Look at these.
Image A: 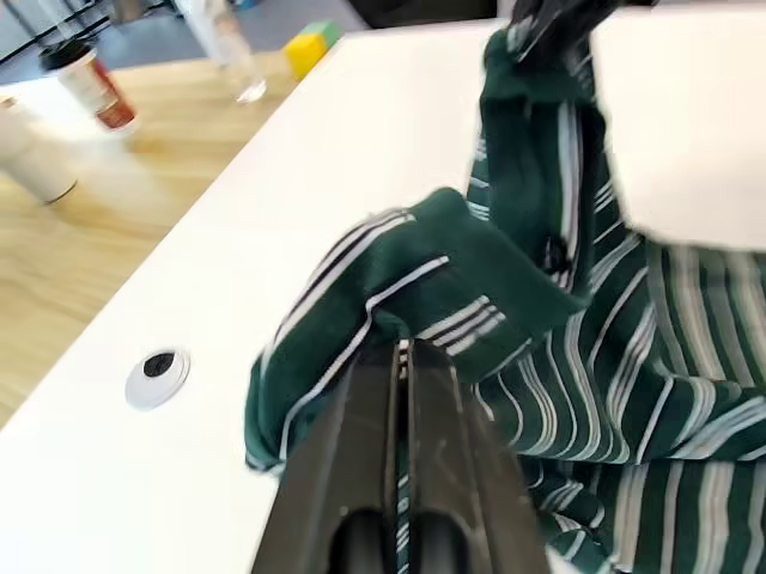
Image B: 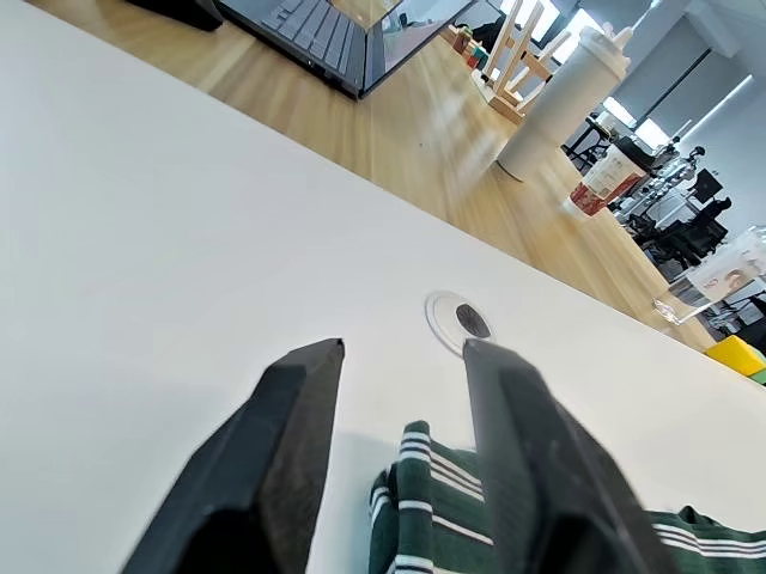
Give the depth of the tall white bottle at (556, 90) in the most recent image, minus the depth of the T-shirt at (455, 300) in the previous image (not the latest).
40.5 centimeters.
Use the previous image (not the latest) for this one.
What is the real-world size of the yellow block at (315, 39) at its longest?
9.9 centimeters.
